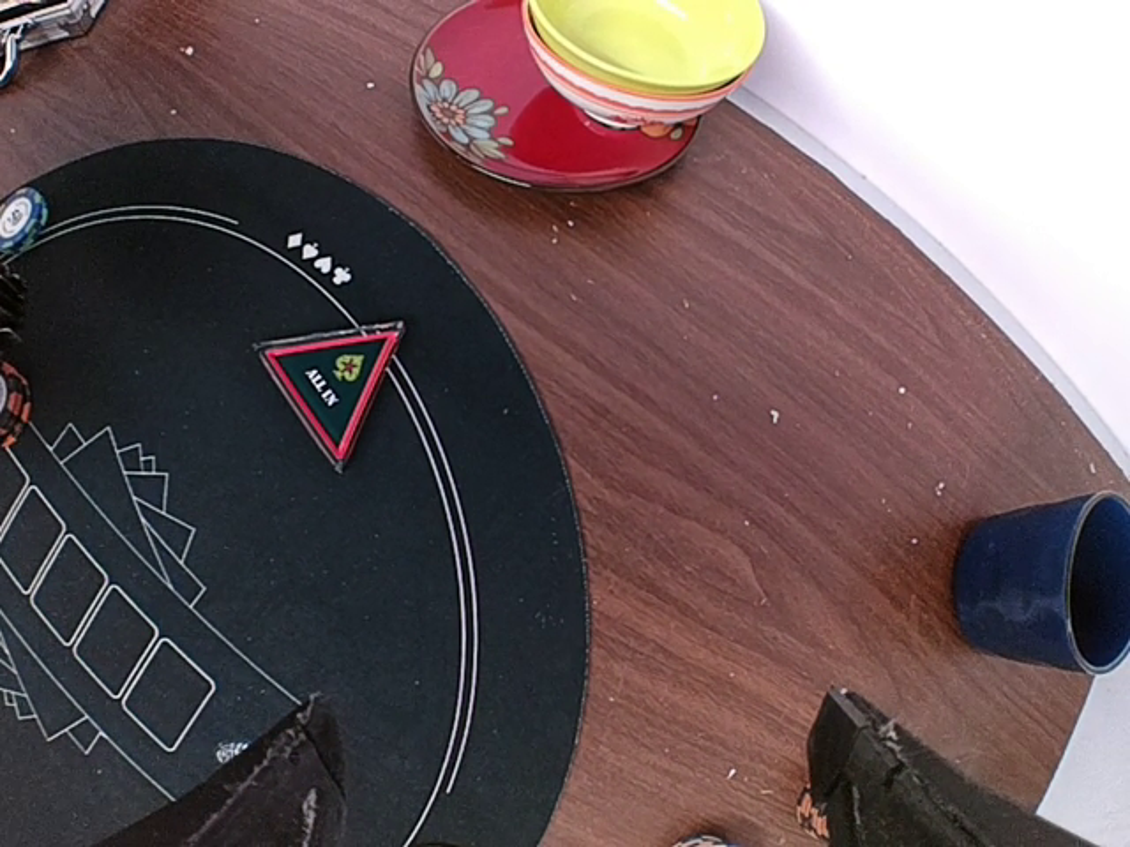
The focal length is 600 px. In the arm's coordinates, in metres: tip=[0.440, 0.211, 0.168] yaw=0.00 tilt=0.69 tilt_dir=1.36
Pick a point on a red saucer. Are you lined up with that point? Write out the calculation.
Red saucer: at (551, 138)
Going straight down, the gripper lands at: (519, 645)
Error right in the image ≈ 0.012 m
Error up in the image ≈ 0.244 m
Image right, in the arm's axes = (cos(yaw), sin(yaw)) = (cos(0.00), sin(0.00)) = (1.000, 0.000)
Image up, in the arm's axes = (-sin(yaw), cos(yaw)) = (0.000, 1.000)
Move = error right × image right + error up × image up = 0.012 × (1.000, 0.000) + 0.244 × (0.000, 1.000) = (0.012, 0.244) m
Target = tip + move = (0.440, 0.211) + (0.012, 0.244) = (0.452, 0.455) m
Length of the move = √(0.012² + 0.244²) = 0.244 m
Lined up (within 0.02 m)? 0.244 ≥ 0.02, so no
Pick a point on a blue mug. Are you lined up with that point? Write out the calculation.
Blue mug: at (1051, 583)
Going straight down, the gripper lands at: (519, 645)
Error right in the image ≈ 0.227 m
Error up in the image ≈ 0.007 m
Image right, in the arm's axes = (cos(yaw), sin(yaw)) = (cos(0.00), sin(0.00)) = (1.000, 0.000)
Image up, in the arm's axes = (-sin(yaw), cos(yaw)) = (0.000, 1.000)
Move = error right × image right + error up × image up = 0.227 × (1.000, 0.000) + 0.007 × (0.000, 1.000) = (0.227, 0.007) m
Target = tip + move = (0.440, 0.211) + (0.227, 0.007) = (0.667, 0.218) m
Length of the move = √(0.227² + 0.007²) = 0.227 m
Lined up (within 0.02 m)? 0.227 ≥ 0.02, so no
